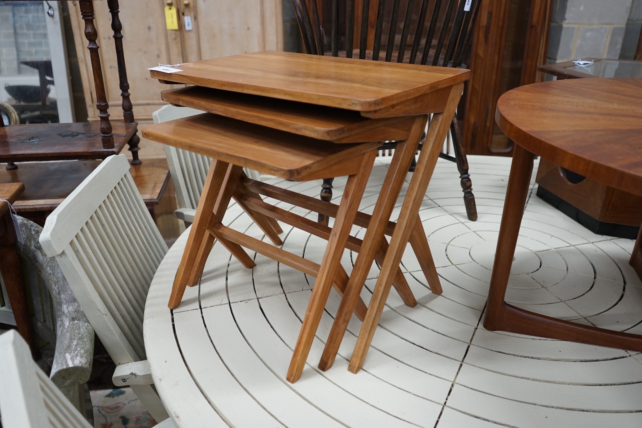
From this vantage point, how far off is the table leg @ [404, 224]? 3.8 feet
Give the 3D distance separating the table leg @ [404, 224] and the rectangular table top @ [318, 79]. 0.9 feet
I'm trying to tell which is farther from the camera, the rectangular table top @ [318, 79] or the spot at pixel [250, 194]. The spot at pixel [250, 194]
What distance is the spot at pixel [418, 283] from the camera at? 4.6 feet
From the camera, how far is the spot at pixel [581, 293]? 4.5 feet
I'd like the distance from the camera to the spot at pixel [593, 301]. 4.4 feet
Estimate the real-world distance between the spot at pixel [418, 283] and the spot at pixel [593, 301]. 1.1 feet
